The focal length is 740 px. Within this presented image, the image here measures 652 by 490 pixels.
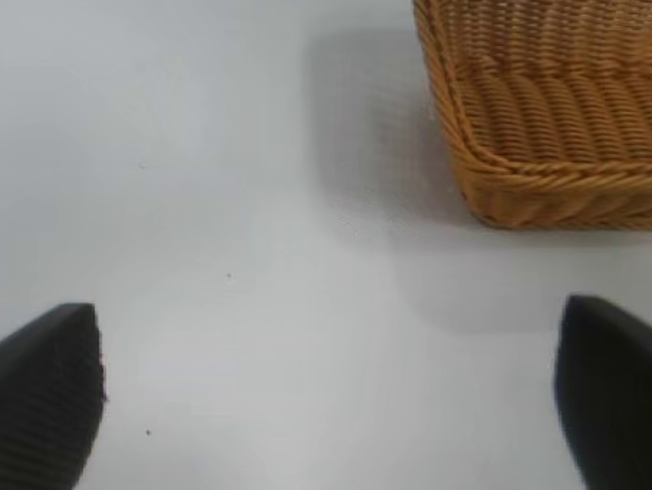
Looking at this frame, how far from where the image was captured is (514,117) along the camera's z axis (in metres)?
0.49

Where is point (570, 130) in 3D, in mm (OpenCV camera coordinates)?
(162, -76, 485)

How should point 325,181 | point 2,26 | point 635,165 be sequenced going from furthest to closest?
point 2,26 → point 325,181 → point 635,165

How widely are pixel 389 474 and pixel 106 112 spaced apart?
0.29 metres

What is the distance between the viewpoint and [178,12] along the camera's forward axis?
551mm

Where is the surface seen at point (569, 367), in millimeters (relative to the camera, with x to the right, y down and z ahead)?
(39, 19, 120)

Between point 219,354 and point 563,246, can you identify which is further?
point 563,246

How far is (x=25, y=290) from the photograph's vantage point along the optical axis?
1.345 feet

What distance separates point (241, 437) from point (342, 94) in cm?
25.0

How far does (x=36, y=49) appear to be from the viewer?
0.52 meters

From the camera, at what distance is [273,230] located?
443 mm

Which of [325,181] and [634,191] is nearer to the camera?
[634,191]

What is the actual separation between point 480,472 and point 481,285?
107 millimetres

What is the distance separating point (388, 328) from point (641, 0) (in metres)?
0.28

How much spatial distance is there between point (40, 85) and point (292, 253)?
215mm

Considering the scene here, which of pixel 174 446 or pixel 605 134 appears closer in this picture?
pixel 174 446

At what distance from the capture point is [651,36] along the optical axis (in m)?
0.51

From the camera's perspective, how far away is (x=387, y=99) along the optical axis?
51.2cm

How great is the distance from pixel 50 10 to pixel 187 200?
0.21 meters

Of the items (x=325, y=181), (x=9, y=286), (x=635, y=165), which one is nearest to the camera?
(x=635, y=165)

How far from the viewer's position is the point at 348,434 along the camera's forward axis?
0.38 metres

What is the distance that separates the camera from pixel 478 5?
1.578ft

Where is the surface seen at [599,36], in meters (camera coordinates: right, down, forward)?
(0.189, -0.144, 0.503)
